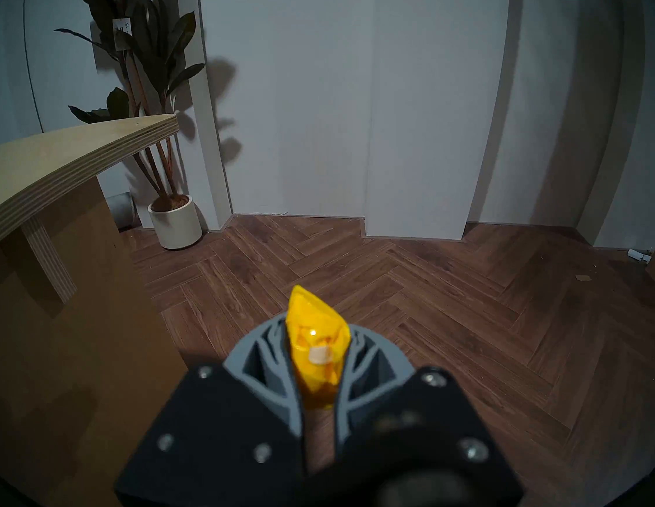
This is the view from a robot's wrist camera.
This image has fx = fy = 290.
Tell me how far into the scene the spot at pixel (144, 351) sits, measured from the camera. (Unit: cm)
That's 37.4 cm.
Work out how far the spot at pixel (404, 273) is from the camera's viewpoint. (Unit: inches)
Roughly 48.0 in from the viewpoint.
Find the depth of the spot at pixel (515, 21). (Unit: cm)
The spot at pixel (515, 21) sits about 99.0 cm away.
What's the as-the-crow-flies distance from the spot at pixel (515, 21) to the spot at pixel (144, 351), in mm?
About 1702 mm apart.
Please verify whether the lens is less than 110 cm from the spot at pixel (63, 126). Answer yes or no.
no
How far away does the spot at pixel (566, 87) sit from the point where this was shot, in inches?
Roughly 43.7 in from the viewpoint.
